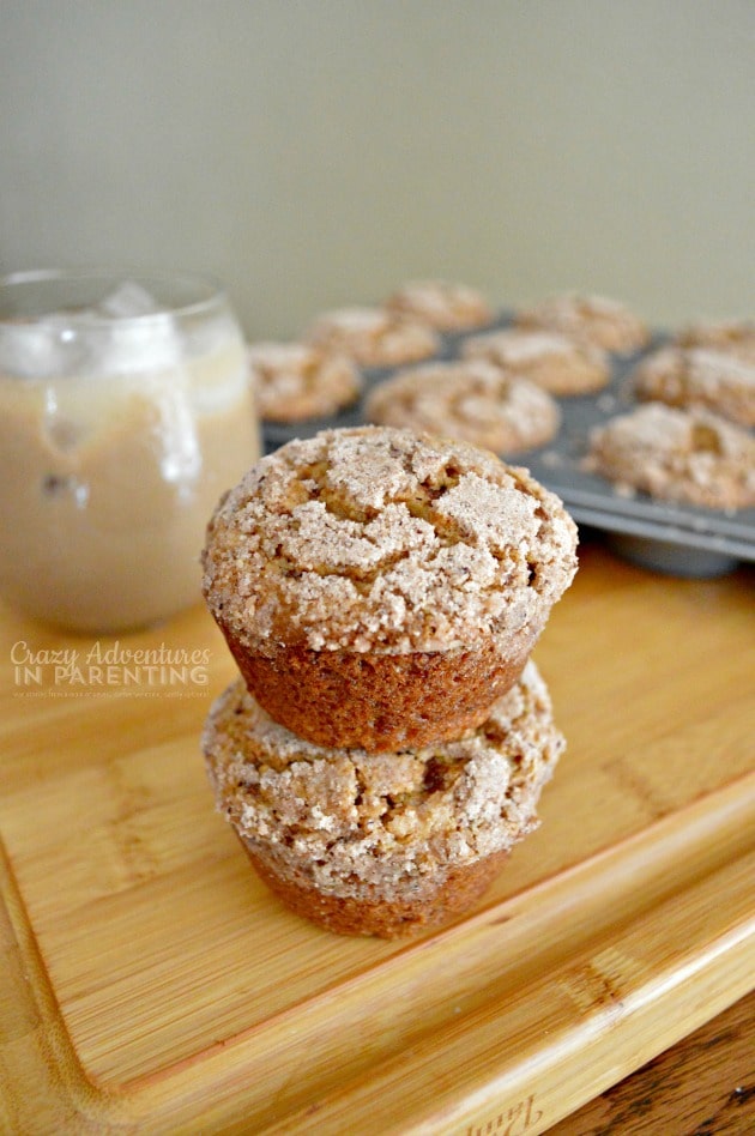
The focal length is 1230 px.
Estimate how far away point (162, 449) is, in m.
0.34
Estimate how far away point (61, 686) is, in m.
0.36
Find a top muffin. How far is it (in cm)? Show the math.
Location: (386, 545)
Endpoints: (206, 553), (573, 542)
Span in pixels = √((573 - 206)² + (553 - 542)²) = 367 px
Actual span ≈ 7.3 cm
Distance = focal length · actual span / span in pixels = 1230 · 7.3 / 367 = 24.5 cm
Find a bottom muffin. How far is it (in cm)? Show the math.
Location: (382, 810)
Endpoints: (228, 817), (537, 799)
Span in pixels = √((537 - 228)² + (817 - 799)²) = 310 px
Actual span ≈ 6.6 cm
Distance = focal length · actual span / span in pixels = 1230 · 6.6 / 310 = 26.2 cm
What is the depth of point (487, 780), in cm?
25.9
